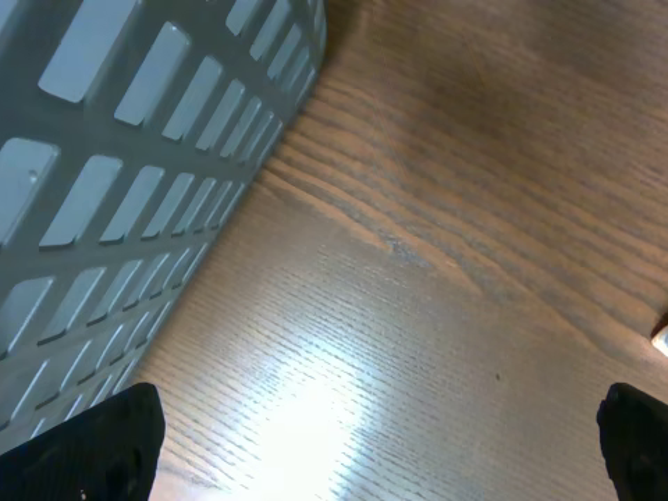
[request] I'd like to know the distance between the spot at (x=469, y=216) and the spot at (x=233, y=49). Report lengths in cm.
[reply] About 16.9 cm.
[request] I need to know which is nearer the camera, the spot at (x=233, y=49) or the spot at (x=404, y=260).
[reply] That's the spot at (x=233, y=49).
[request] Tell me the distance from the viewpoint to the spot at (x=469, y=216). Report lengths in cm.
[reply] Approximately 26.1 cm.
[request] Would you say the spot at (x=146, y=247) or the spot at (x=508, y=295) is farther from the camera?
[reply] The spot at (x=508, y=295) is further.
[request] The spot at (x=241, y=209) is how far from the camera in cm?
[reply] Looks like 28.6 cm.
